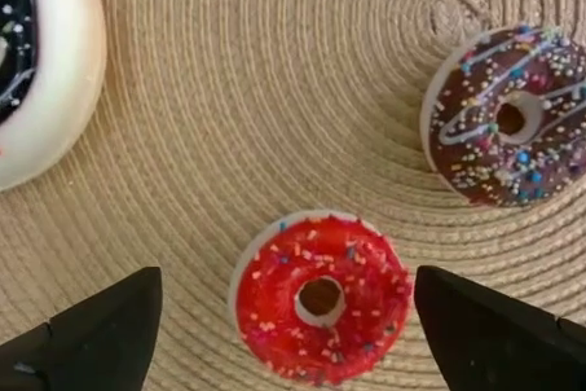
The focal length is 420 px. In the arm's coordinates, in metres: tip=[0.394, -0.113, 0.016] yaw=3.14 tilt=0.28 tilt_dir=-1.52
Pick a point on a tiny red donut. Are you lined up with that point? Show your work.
Tiny red donut: pixel (322, 298)
Where the gripper would land: (299, 285)
Gap right in the picture ~ 0.008 m
Gap up in the picture ~ -0.007 m
Picture right, in the arm's axes = (cos(yaw), sin(yaw)) = (cos(3.14), sin(3.14)) = (-1.000, 0.002)
Picture up, in the arm's axes = (-sin(yaw), cos(yaw)) = (-0.002, -1.000)
Move = gap right * picture right + gap up * picture up = 0.008 * (-1.000, 0.002) + (-0.007) * (-0.002, -1.000) = (-0.008, 0.007) m
New position = tip + move = (0.394, -0.113) + (-0.008, 0.007) = (0.386, -0.106) m
Length of the move = sqrt((-0.008)**2 + 0.007**2) = 0.011 m
Lined up (within 0.02 m)? 0.011 < 0.02, so yes
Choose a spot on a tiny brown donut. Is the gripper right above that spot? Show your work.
Tiny brown donut: pixel (516, 114)
Where the gripper would land: (299, 285)
Gap right in the picture ~ 0.062 m
Gap up in the picture ~ 0.047 m
Picture right, in the arm's axes = (cos(yaw), sin(yaw)) = (cos(3.14), sin(3.14)) = (-1.000, 0.002)
Picture up, in the arm's axes = (-sin(yaw), cos(yaw)) = (-0.002, -1.000)
Move = gap right * picture right + gap up * picture up = 0.062 * (-1.000, 0.002) + 0.047 * (-0.002, -1.000) = (-0.062, -0.047) m
New position = tip + move = (0.394, -0.113) + (-0.062, -0.047) = (0.332, -0.160) m
Length of the move = sqrt((-0.062)**2 + (-0.047)**2) = 0.078 m
Lined up (within 0.02 m)? 0.078 >= 0.02, so no
